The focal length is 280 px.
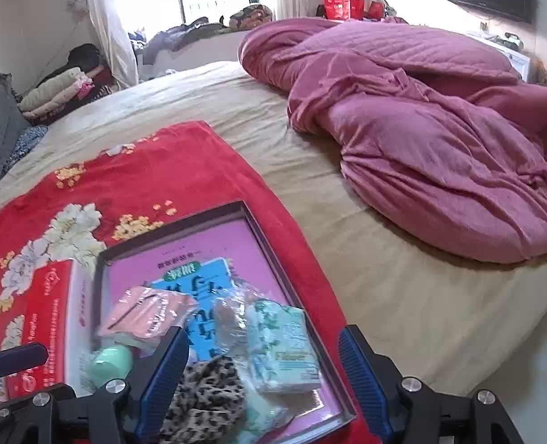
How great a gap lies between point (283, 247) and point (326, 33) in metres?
0.791

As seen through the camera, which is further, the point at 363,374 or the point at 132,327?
the point at 132,327

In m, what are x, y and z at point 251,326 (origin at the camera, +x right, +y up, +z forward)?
(-0.018, -0.084, 0.212)

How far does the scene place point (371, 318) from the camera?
269 mm

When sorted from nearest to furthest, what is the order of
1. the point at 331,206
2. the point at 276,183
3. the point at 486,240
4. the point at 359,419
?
the point at 359,419
the point at 486,240
the point at 331,206
the point at 276,183

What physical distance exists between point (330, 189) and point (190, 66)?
2.708 metres

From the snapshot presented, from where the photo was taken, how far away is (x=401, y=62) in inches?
20.83

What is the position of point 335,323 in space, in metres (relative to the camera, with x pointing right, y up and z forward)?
(0.063, -0.101, 0.259)

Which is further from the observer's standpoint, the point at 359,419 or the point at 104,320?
the point at 104,320

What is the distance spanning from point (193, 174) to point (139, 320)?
322 mm

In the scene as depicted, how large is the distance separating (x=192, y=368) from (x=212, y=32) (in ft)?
9.919

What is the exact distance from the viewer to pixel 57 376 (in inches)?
6.19

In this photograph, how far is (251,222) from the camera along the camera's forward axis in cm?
36.4

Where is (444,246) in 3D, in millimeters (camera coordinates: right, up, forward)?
(227, -26, 315)

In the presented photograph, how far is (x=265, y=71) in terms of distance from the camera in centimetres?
86.8

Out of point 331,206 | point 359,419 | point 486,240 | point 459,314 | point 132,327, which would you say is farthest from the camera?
point 331,206

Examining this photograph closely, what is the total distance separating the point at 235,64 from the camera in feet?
4.710

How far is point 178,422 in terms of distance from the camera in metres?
0.155

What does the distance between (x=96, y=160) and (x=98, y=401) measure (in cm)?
71.6

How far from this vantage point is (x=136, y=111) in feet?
3.213

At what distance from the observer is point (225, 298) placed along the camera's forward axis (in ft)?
0.823

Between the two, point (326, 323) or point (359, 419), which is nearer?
point (359, 419)

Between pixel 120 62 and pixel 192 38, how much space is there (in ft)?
2.610
